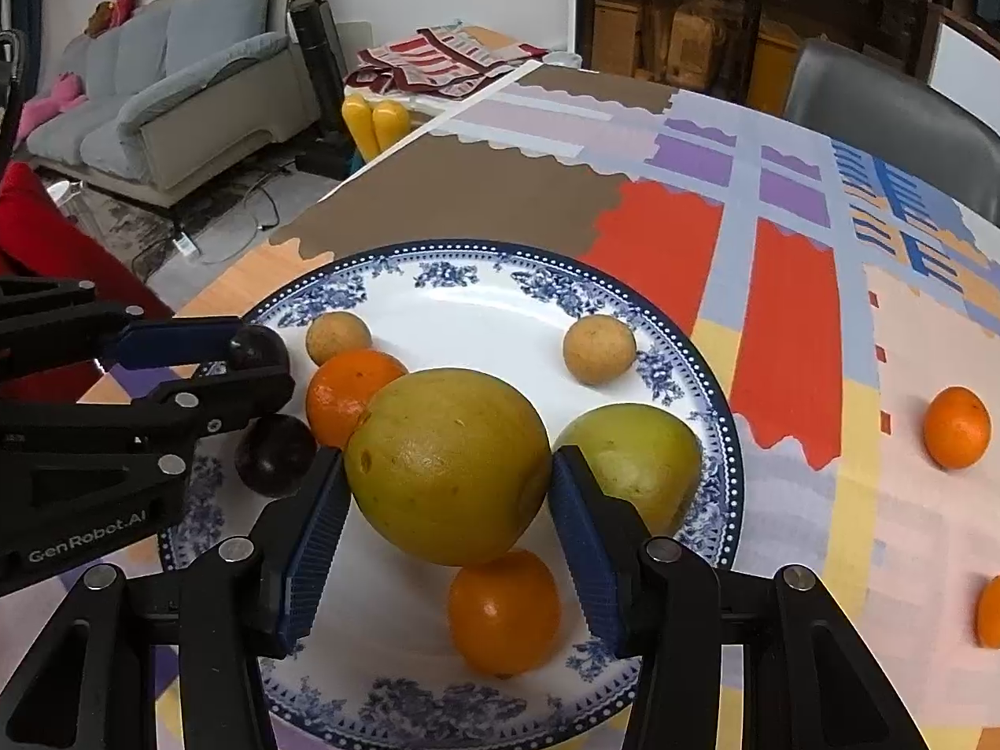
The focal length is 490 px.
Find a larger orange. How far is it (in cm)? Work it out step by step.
Location: (343, 386)
Edges: (312, 431), (378, 351)
Size in the image = √((378 − 312)² + (431 − 351)²) = 104 px
Actual size ≈ 3.5 cm
Depth = focal length × actual size ÷ size in the image = 490 × 3.5 ÷ 104 = 16.5 cm
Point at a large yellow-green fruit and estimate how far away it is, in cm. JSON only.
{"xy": [448, 453], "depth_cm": 9.2}
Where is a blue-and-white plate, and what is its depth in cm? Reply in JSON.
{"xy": [378, 681], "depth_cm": 11.1}
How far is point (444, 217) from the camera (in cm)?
28.1
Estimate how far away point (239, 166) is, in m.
1.944
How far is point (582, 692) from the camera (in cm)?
10.2
